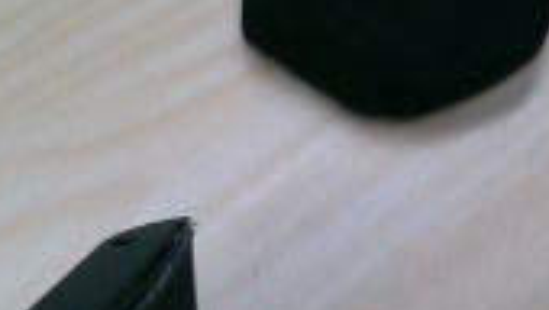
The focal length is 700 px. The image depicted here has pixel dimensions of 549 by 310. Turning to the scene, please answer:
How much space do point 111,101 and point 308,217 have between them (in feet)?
0.19

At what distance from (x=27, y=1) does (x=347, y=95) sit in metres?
0.09

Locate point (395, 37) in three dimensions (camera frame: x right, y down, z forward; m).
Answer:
(0.030, -0.029, 0.174)

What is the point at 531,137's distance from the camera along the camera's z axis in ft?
0.53

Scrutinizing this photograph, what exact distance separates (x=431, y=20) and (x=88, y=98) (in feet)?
0.28

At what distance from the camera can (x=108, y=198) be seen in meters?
0.17

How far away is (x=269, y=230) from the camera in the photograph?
6.25 inches

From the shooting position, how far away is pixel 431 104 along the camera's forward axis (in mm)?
168

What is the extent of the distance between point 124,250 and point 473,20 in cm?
11.8

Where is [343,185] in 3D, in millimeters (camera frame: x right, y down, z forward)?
(16, 7, 161)

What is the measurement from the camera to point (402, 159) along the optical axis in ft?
0.53

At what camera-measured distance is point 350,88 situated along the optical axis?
17.1 cm

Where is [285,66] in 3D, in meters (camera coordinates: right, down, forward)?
(0.004, -0.022, 0.179)

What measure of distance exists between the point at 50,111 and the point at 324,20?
0.07 meters

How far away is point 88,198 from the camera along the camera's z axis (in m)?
0.17

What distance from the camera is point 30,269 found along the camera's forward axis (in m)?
0.16

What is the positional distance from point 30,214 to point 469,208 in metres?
0.10

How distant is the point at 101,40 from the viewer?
0.19 m
